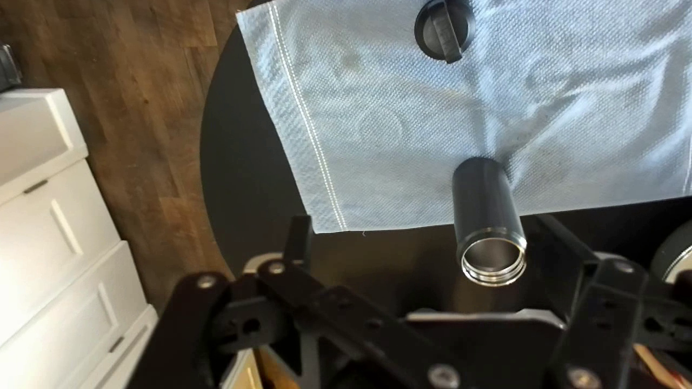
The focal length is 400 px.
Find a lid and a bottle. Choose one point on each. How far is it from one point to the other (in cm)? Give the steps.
Lid: at (452, 32), depth ≈ 47.1 cm
Bottle: at (480, 196), depth ≈ 53.7 cm
Difference in the image plane ≈ 20.3 cm
Depth difference = 53.7 − 47.1 = 6.6 cm
Total distance = √(difference in the image plane² + depth difference²) = √(20.3² + 6.6²) = 21.3 cm
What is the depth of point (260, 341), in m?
0.117
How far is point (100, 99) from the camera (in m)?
1.618
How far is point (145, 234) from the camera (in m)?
1.972
